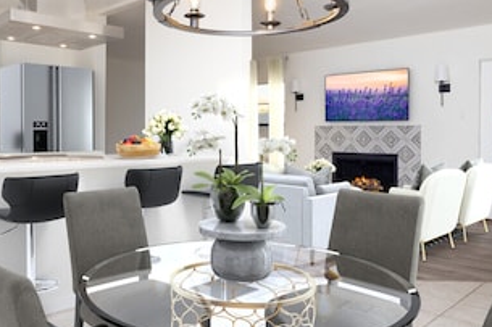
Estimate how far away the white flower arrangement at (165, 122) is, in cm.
377.5
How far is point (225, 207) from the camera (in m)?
1.734
